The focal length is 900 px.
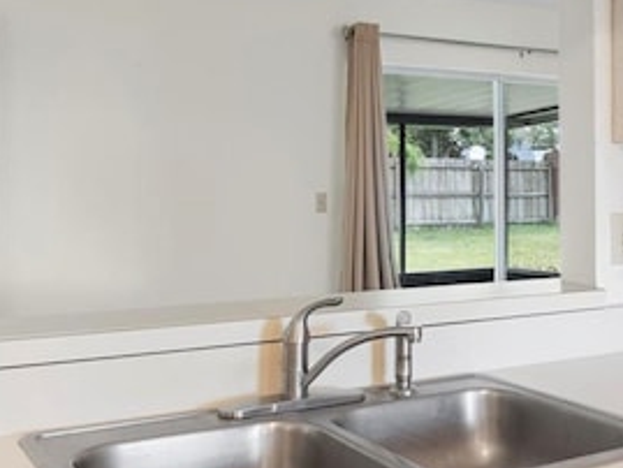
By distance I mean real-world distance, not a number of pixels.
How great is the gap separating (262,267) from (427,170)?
129 cm

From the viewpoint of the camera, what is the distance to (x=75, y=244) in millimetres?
4255

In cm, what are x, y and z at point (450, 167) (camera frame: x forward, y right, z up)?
(541, 85, 40)

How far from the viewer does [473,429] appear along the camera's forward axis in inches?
65.4

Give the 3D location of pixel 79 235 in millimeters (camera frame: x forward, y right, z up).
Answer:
(4261, -1033, 4)

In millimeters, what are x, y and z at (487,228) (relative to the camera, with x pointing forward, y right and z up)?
(5528, 1104, 36)

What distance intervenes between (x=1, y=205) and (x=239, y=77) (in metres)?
1.25

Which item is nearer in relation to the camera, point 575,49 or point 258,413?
point 258,413

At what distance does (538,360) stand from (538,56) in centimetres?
383

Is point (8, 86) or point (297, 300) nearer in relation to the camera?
point (297, 300)

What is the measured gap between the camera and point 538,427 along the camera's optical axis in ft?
5.18

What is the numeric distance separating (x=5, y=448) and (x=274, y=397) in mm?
427

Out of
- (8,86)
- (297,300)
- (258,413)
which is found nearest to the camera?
(258,413)

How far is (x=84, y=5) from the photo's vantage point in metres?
4.22

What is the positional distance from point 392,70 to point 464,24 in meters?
0.53

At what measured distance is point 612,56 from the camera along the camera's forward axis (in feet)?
6.33

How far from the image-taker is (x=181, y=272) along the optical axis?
446cm

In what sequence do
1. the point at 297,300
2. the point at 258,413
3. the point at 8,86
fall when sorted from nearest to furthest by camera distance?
the point at 258,413
the point at 297,300
the point at 8,86

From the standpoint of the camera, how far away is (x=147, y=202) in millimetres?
4382

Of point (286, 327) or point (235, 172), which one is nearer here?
point (286, 327)

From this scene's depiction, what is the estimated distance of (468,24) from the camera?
5.07 m

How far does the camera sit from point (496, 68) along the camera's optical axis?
5.20 m

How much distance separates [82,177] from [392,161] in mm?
1798
